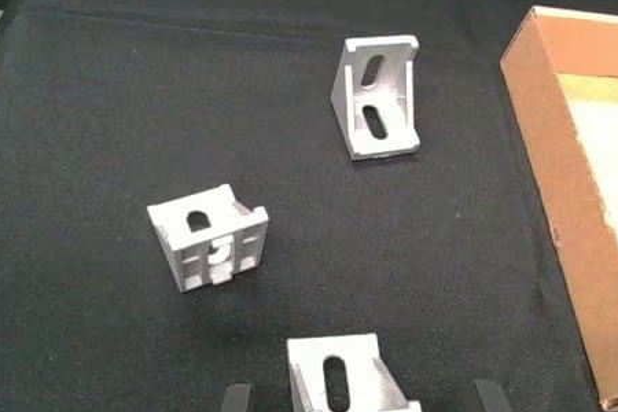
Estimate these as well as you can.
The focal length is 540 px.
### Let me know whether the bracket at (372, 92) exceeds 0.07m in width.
no

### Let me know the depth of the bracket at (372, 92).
approximately 27.3cm

